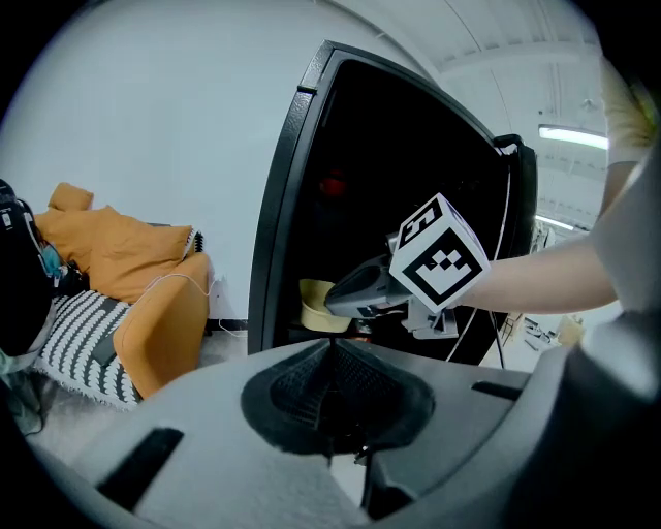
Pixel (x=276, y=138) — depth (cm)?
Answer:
65.4 centimeters
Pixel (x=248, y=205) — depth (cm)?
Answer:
72.1 centimeters
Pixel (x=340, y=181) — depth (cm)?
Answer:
37.2 centimeters
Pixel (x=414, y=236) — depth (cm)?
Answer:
11.6 centimeters
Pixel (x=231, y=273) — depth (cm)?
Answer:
80.0 centimeters
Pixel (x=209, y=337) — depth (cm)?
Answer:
78.4 centimeters
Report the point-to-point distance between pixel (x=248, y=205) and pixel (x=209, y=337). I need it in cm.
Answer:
84.5 centimeters
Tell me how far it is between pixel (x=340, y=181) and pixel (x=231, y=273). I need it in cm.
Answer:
77.4 centimeters
